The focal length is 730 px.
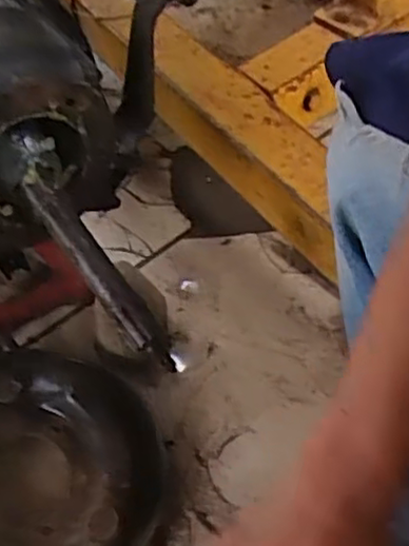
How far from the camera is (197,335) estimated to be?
818mm

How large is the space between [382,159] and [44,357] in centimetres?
44.4

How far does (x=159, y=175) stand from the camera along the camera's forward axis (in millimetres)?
992

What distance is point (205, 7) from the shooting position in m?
1.202

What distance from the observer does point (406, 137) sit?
1.339 ft

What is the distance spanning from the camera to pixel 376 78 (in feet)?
1.341

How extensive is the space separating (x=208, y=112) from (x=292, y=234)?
16.2 cm

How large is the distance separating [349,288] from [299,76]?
437 millimetres

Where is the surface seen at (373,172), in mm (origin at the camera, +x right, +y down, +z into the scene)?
(97, -56, 423)

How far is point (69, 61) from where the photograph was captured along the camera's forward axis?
52.2cm

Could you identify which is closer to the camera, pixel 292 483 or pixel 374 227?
pixel 374 227

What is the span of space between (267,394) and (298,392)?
0.034 meters

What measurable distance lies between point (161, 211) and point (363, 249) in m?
0.535

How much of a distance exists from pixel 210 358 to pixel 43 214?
0.973ft

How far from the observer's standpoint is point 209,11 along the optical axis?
3.927 ft

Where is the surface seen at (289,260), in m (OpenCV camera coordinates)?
(0.101, -0.012, 0.868)

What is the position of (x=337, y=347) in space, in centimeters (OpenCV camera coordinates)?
(14.9, 8.4, 80.2)

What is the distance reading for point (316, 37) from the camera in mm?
851

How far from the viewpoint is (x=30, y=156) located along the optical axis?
0.549 m
